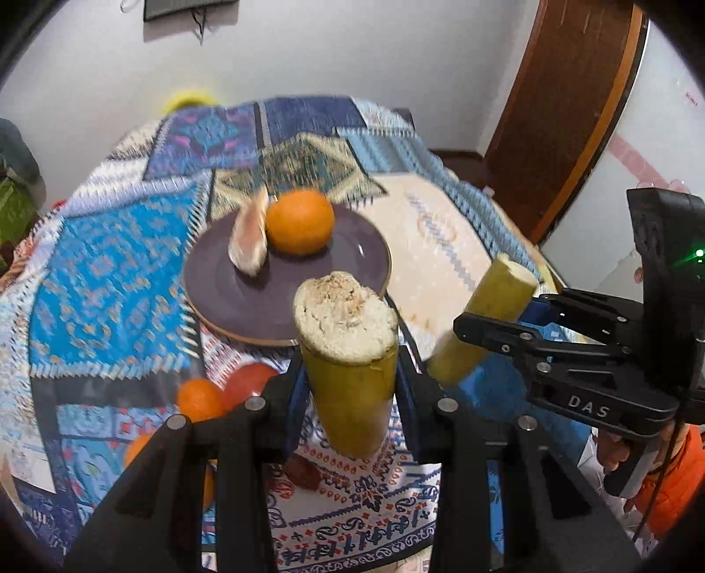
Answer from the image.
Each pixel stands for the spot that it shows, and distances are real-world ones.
Straight-line distance, point <311, 109> to point <410, 118>: 104.9 centimetres.
Straight-line distance, point <218, 223> to point <314, 414>: 21.5 centimetres.
Straight-line distance, point <470, 95> to point <241, 97>: 150.6 centimetres.
